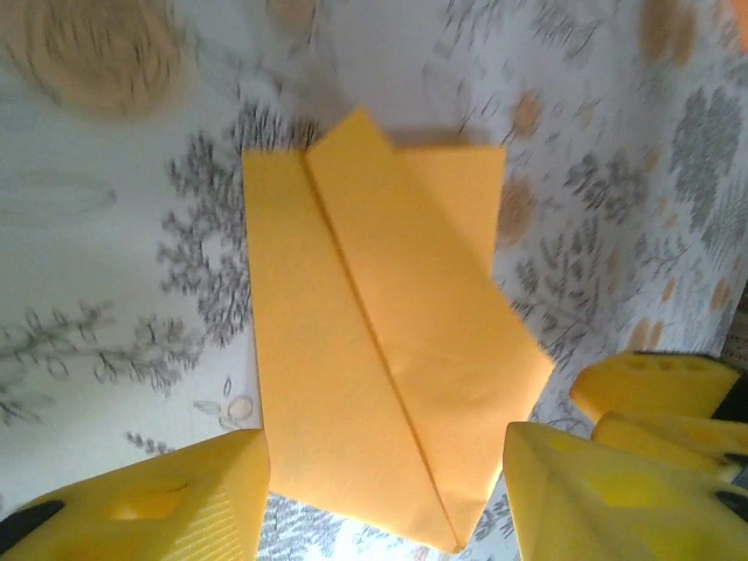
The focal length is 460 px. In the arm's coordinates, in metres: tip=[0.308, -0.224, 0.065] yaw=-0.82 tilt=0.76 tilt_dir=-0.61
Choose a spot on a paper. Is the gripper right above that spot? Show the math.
Paper: pixel (399, 362)
Spot straight below the gripper: (271, 369)
Gap right in the picture ~ 0.044 m
Gap up in the picture ~ -0.013 m
Picture right, in the arm's axes = (cos(yaw), sin(yaw)) = (cos(-0.82), sin(-0.82)) = (0.682, -0.731)
Picture up, in the arm's axes = (-sin(yaw), cos(yaw)) = (0.731, 0.682)
Move = gap right * picture right + gap up * picture up = 0.044 * (0.682, -0.731) + (-0.013) * (0.731, 0.682) = (0.021, -0.041) m
Goal = tip + move = (0.308, -0.224) + (0.021, -0.041) = (0.329, -0.265) m
Distance to move = sqrt(0.021**2 + (-0.041)**2) = 0.046 m
Lined up (within 0.02 m)? 0.046 >= 0.02, so no
